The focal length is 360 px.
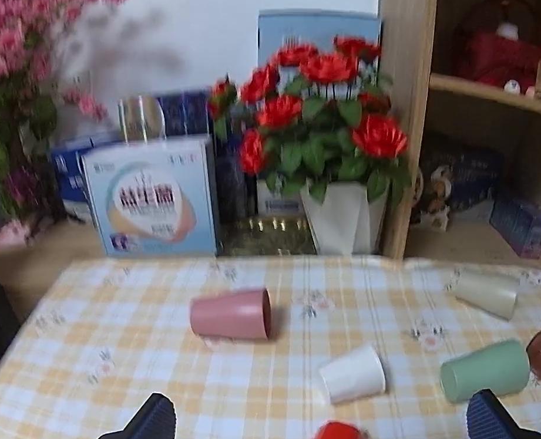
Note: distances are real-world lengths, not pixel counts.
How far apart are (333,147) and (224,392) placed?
14.22 inches

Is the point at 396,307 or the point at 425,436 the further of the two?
the point at 396,307

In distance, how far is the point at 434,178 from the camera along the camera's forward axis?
0.764 m

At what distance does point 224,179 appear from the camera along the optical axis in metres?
0.826

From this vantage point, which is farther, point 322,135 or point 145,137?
point 145,137

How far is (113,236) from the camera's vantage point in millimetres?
753

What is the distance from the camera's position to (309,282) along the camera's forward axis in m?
0.601

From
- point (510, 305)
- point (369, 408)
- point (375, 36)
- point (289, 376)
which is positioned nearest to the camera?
point (369, 408)

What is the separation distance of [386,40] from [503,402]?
711 mm

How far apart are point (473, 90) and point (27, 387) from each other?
807 millimetres

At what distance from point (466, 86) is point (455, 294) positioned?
0.346 meters

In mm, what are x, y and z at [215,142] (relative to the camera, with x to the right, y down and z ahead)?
(-125, -174, 796)

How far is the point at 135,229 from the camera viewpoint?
0.742 m

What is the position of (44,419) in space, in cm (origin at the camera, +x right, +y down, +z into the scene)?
(-31.0, 23.7, 35.2)

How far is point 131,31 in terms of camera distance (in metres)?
0.829

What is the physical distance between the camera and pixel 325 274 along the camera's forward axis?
62.0cm

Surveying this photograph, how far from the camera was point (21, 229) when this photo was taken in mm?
913

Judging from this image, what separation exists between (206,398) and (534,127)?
94.7 centimetres

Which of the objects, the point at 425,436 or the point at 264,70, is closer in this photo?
the point at 425,436

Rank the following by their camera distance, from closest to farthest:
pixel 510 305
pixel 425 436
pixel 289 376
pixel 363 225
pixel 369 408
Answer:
pixel 425 436
pixel 369 408
pixel 289 376
pixel 510 305
pixel 363 225

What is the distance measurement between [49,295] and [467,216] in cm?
100.3

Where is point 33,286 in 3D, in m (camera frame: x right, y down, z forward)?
(-0.554, 0.122, 0.696)

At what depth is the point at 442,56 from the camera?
75.6 centimetres
